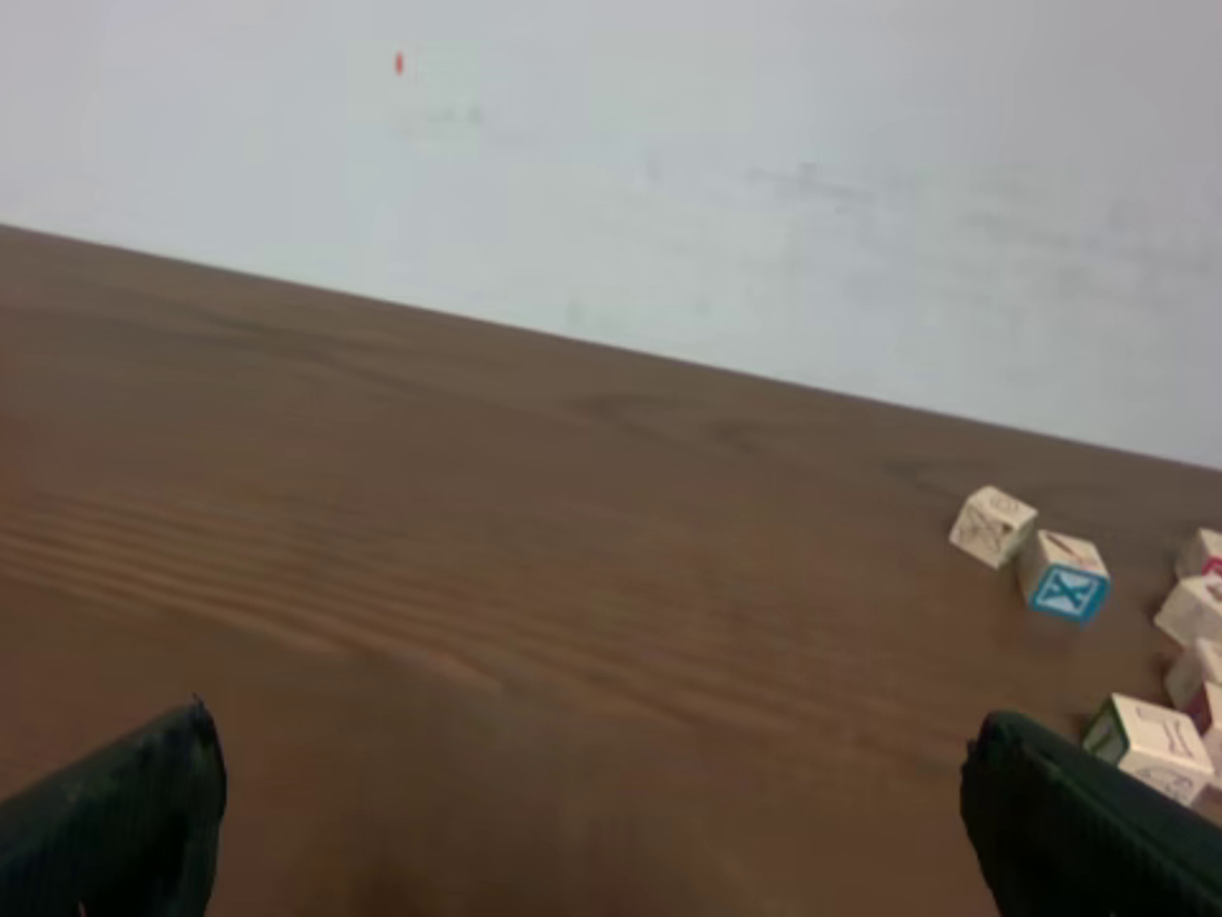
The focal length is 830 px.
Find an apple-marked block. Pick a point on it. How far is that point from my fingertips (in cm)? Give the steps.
Where the fingertips would meet: at (587, 754), depth ≈ 9.5 cm
Apple-marked block: at (1062, 571), depth ≈ 41.1 cm
Forward = object depth - fingertip depth = 41.1 - 9.5 = 31.6 cm
Right of the fingertips ≈ 23.4 cm
Down from the fingertips ≈ 2.2 cm
Total distance = √(forward² + right² + down²) = √(31.6² + 23.4² + 2.2²) = 39.4 cm
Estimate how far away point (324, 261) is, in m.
0.615
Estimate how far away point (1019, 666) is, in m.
0.385
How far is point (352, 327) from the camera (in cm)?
57.6
